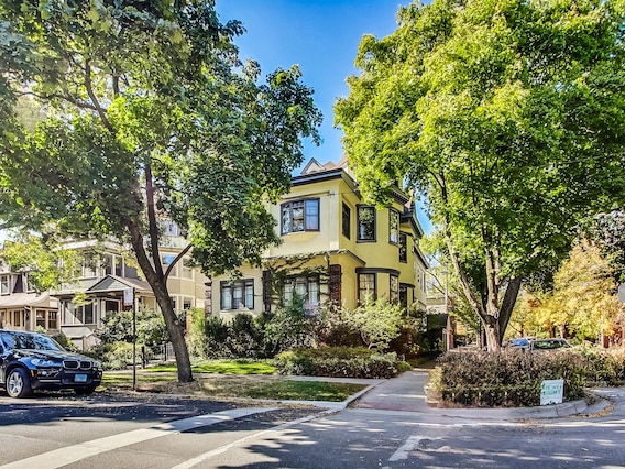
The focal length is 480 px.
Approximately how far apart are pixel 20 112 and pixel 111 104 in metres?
2.26

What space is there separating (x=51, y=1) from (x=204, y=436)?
6.56 meters

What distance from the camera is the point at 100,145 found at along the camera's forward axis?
11.4 m

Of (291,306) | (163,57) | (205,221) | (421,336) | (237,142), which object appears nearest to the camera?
(163,57)

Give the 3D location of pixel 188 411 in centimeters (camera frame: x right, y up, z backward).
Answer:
(-241, -344, -933)

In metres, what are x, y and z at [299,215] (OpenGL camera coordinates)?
(-0.62, 0.94, -23.45)

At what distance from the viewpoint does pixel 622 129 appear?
11570mm

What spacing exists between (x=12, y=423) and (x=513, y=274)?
11.8m

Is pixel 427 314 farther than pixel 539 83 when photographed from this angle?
Yes

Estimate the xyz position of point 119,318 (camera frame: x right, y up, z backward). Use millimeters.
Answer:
(-10964, -4780, -27195)

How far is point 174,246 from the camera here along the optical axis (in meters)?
35.4

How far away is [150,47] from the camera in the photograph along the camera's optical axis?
26.1 ft

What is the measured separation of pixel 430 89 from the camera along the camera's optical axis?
42.2 ft

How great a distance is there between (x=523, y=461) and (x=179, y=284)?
32.4 m

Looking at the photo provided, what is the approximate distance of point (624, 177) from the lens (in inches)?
476

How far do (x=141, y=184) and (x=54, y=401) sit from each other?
620 centimetres

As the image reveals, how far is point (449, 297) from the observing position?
94.9 ft

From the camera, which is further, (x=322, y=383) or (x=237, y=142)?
(x=322, y=383)

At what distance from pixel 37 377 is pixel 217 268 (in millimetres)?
5551

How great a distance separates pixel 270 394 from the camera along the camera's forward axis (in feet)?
39.0

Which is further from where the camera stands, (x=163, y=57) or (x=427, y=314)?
(x=427, y=314)

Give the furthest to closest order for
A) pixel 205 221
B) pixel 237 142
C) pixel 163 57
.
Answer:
1. pixel 205 221
2. pixel 237 142
3. pixel 163 57

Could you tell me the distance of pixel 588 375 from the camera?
13616 millimetres
